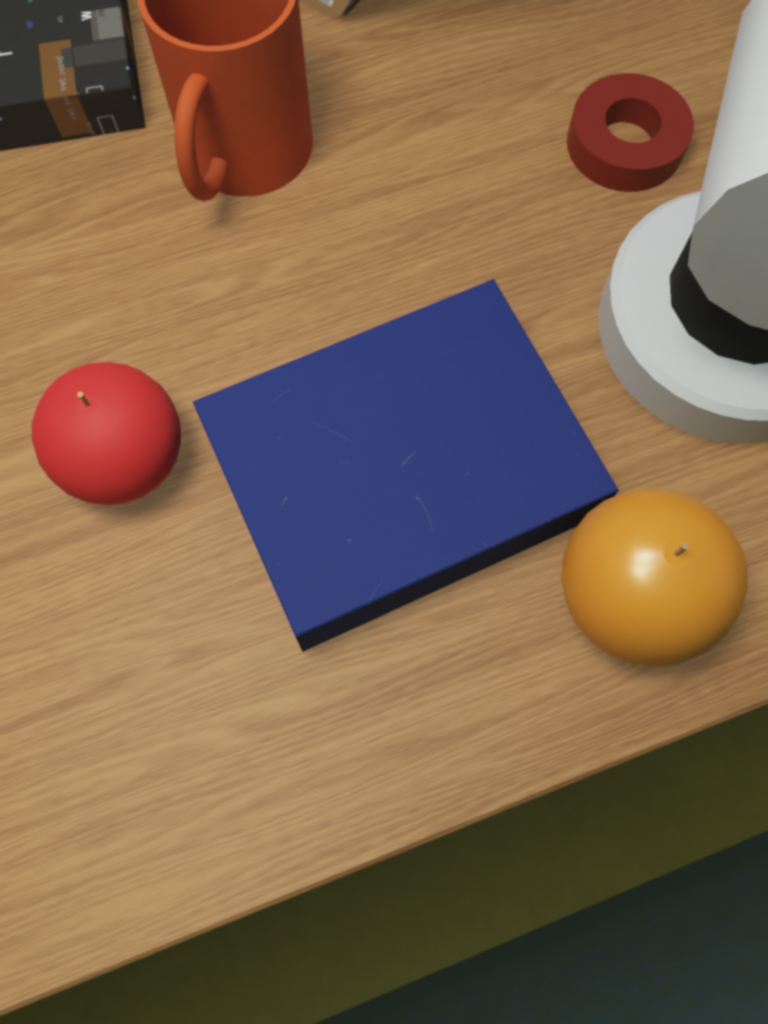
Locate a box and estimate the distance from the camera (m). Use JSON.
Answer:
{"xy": [402, 461], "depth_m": 0.417}

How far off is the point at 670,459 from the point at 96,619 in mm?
298

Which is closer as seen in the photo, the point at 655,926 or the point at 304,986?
the point at 655,926

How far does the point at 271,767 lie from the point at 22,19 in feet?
1.452

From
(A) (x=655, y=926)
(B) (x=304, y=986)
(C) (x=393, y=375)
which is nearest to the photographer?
(C) (x=393, y=375)

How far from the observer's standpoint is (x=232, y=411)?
1.396ft

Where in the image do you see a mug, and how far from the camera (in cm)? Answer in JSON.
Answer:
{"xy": [233, 91], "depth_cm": 43.9}

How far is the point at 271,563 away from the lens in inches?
15.76

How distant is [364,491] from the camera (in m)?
0.412

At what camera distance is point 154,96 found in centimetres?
53.6

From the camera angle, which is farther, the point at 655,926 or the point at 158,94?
the point at 655,926

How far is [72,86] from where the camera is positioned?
0.496 metres

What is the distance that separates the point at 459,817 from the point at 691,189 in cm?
37.2

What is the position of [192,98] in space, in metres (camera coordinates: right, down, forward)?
(-0.091, -0.197, 0.424)

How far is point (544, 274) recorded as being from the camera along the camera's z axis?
1.623 feet

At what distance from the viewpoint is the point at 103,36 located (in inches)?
20.00

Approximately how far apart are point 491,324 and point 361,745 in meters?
0.213

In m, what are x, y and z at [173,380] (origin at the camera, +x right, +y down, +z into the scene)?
(-0.112, -0.070, 0.473)

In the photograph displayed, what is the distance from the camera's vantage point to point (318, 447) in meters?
0.419
